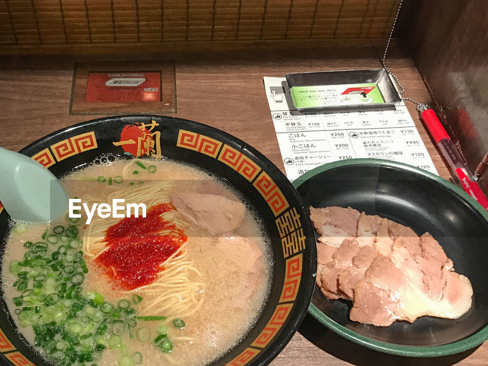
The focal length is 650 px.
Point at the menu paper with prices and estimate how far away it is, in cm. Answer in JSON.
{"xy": [343, 135], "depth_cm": 52.8}
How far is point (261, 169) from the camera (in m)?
0.42
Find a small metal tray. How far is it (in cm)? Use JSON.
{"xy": [346, 82], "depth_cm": 56.4}
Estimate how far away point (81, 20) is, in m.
0.57
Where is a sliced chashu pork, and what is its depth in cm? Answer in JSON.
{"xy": [389, 277], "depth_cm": 41.8}
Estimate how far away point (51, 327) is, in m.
0.39
